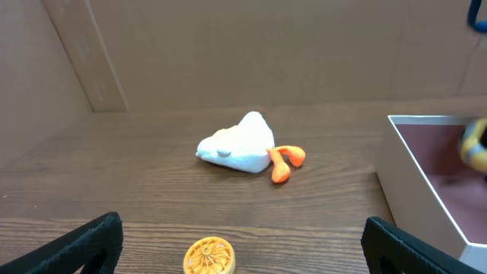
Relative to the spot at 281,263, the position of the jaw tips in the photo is higher.
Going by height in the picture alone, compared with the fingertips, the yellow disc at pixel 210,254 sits lower.
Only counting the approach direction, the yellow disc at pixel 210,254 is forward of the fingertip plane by 0.10 metres.
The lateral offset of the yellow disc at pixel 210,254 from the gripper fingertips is 0.03 metres to the left.
